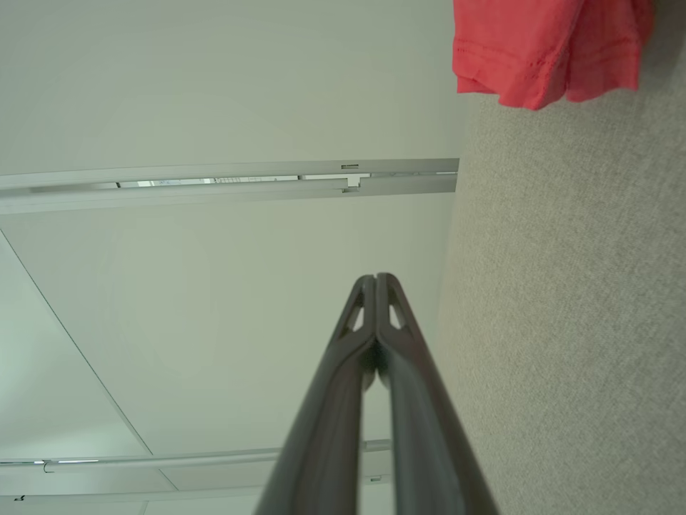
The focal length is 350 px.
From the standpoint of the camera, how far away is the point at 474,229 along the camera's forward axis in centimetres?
34.0

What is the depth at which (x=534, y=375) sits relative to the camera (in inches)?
9.20

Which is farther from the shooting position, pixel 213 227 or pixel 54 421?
pixel 54 421

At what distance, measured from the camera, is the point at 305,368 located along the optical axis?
0.924 metres

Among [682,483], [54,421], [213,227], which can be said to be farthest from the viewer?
[54,421]

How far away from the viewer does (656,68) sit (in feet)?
0.437

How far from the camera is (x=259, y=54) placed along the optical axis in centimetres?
57.6

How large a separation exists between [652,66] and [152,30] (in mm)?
672

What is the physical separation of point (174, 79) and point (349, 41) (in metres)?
0.300

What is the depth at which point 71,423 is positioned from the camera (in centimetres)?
100.3

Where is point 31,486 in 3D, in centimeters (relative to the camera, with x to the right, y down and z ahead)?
(-103.7, 75.9, 116.6)

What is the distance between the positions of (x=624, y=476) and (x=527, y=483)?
117 millimetres

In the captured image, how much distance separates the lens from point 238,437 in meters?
1.055

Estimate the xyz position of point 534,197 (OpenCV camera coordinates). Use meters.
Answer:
(0.129, -0.040, 0.229)

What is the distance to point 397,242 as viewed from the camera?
0.748m

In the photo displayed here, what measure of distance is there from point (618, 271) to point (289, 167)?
0.587m

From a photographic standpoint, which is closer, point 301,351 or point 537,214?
point 537,214

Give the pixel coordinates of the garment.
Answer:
(536, 49)
